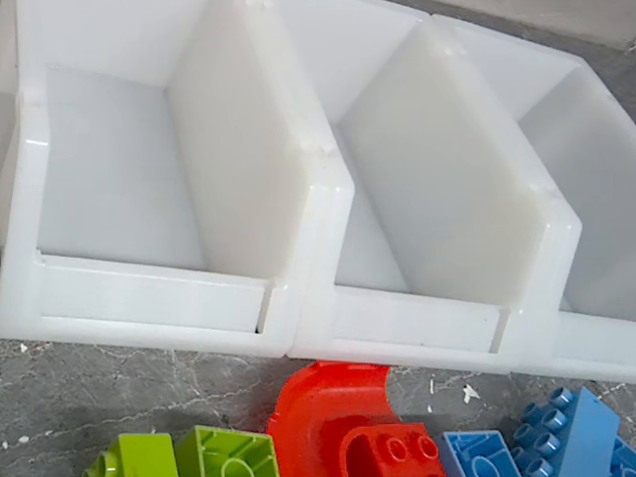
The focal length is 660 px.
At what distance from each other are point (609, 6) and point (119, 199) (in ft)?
2.164

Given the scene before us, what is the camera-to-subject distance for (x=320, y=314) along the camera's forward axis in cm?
28.7

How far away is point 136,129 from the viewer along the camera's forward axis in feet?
1.131

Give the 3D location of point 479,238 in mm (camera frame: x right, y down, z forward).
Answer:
(69, -1, 368)

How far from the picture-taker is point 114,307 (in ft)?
0.767

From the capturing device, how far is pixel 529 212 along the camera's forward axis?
35.0 centimetres

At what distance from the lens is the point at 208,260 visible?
0.319 m

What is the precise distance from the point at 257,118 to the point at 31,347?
136 mm

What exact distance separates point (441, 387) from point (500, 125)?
122 mm

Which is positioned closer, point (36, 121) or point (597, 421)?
point (36, 121)

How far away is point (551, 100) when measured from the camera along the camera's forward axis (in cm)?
48.5

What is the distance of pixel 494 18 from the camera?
755mm

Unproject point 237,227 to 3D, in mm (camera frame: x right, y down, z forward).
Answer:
(-38, -5, 306)

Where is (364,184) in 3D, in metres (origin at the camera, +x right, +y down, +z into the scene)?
(0.021, -0.030, 0.426)

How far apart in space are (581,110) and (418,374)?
199 mm

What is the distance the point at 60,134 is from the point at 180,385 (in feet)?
0.431

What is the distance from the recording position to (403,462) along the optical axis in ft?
0.956

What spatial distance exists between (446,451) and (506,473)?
30 mm

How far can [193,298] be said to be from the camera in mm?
257
